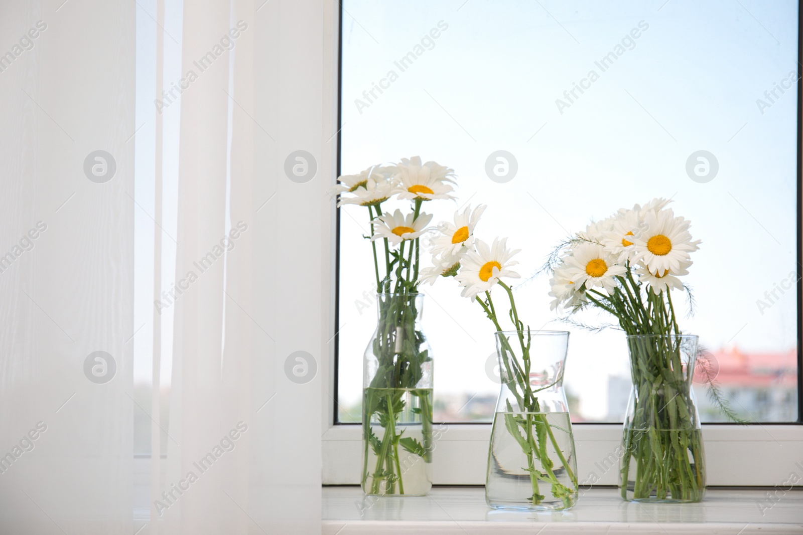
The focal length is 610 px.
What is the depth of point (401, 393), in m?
0.93
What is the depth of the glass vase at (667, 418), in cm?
89.2
